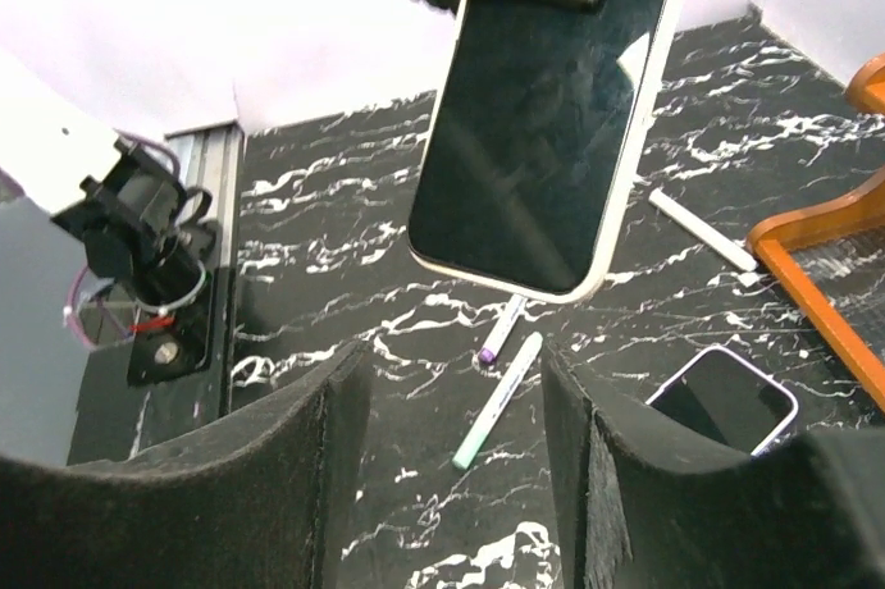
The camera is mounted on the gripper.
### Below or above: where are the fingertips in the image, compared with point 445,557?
above

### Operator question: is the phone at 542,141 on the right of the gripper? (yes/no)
yes

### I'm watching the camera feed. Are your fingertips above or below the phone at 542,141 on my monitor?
below

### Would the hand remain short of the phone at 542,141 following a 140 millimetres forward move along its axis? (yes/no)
no

